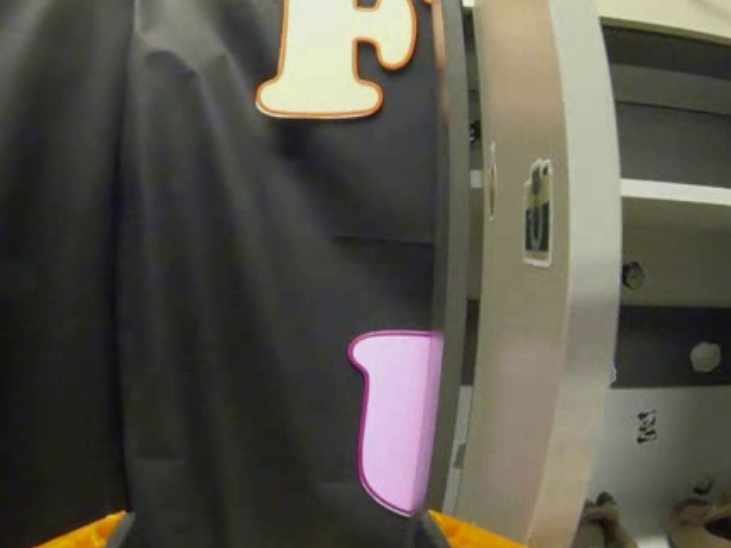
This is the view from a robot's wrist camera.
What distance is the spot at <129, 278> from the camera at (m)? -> The depth is 0.759 meters.
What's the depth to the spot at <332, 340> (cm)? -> It's about 75.9 centimeters away.
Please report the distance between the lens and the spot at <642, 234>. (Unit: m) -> I'd say 0.652 meters.
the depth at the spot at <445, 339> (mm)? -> The spot at <445, 339> sits about 410 millimeters away.
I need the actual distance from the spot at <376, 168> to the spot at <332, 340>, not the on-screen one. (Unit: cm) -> I'd say 28.2 centimeters.
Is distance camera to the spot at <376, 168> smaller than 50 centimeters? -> No
